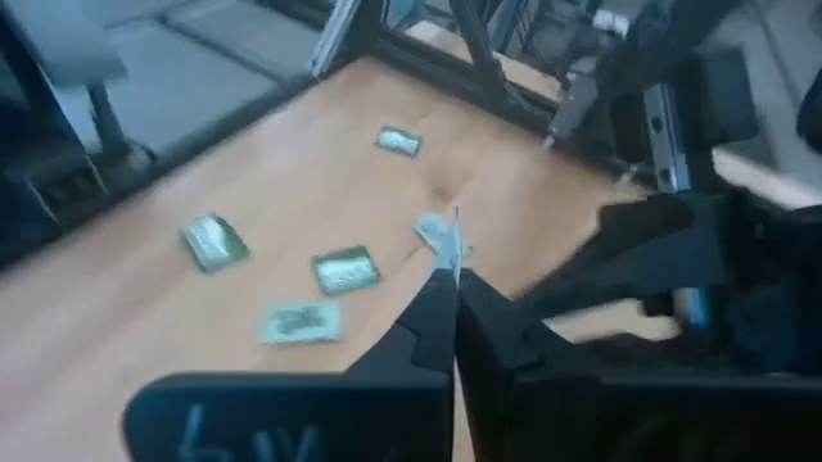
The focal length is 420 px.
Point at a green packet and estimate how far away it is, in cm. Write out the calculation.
Pixel: (215, 244)
Endpoints: (192, 255), (234, 230)
Span in pixels = √((234 - 192)² + (255 - 230)²) = 49 px
Actual span ≈ 3.8 cm
Distance from the camera = focal length · actual span / span in pixels = 420 · 3.8 / 49 = 32.6 cm
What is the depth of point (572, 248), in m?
0.437
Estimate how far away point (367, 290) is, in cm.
35.1
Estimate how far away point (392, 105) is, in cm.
54.2
